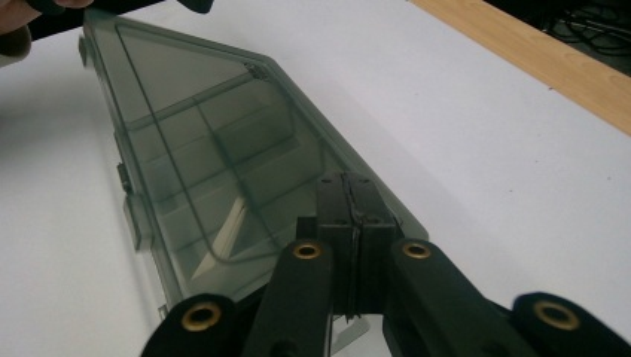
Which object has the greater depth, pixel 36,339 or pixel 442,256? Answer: Pixel 36,339.
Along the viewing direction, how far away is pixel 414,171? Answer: 9.9 in.
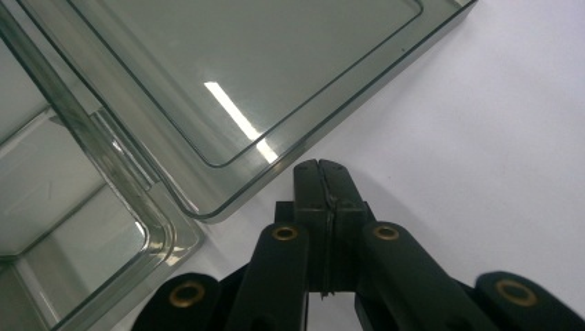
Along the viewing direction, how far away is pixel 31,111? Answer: 5.0 in.
